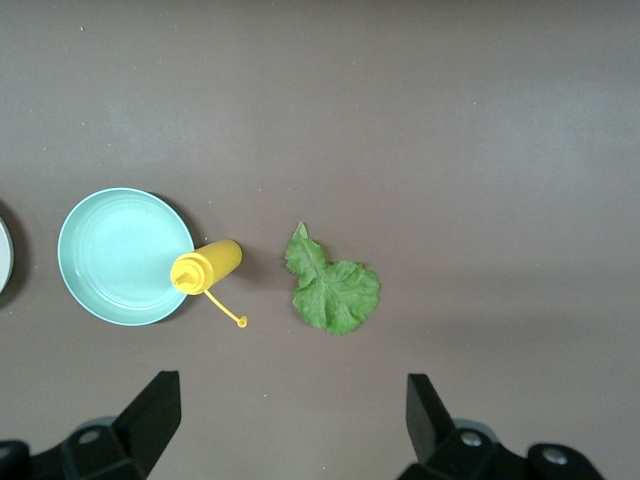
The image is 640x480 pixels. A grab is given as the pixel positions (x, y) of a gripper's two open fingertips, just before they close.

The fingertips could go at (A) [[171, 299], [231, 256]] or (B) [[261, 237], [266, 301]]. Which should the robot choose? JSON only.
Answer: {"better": "A", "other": "misses"}

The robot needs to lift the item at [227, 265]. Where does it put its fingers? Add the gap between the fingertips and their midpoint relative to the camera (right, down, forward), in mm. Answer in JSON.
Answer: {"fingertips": [[199, 311], [204, 234]], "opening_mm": 89, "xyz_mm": [-134, 35, 431]}

